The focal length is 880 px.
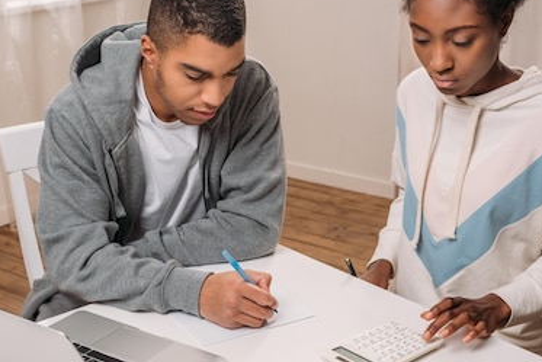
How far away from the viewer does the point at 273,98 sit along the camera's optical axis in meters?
1.60

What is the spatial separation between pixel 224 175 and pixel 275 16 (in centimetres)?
251

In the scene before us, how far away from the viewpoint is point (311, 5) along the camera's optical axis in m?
3.82

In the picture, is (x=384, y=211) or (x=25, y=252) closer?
(x=25, y=252)

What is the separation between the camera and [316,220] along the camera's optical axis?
3.53 metres

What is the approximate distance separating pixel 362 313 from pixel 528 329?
14.8 inches

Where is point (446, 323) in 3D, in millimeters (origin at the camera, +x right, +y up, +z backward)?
(239, -194, -1195)

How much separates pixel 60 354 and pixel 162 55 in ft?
1.97

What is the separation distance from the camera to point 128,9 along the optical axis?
3.70 m

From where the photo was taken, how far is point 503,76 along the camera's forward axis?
1.50 m

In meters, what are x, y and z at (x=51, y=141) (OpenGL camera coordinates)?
(-0.36, 0.06, -1.44)

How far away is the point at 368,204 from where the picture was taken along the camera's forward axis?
3699mm

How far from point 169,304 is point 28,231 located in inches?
19.5

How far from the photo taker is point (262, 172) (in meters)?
1.56

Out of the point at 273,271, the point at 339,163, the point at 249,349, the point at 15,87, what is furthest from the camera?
the point at 339,163

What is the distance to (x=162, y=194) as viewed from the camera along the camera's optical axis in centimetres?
157

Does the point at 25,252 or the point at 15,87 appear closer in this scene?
the point at 25,252

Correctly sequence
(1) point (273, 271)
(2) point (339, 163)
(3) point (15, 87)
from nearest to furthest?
(1) point (273, 271) < (3) point (15, 87) < (2) point (339, 163)

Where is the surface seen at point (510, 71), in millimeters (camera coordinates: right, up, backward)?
(408, 185, -1511)

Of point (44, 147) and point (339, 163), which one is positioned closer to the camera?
point (44, 147)

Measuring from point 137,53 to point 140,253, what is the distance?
34cm

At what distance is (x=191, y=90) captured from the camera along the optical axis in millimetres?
1384

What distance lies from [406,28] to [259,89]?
6.32 ft
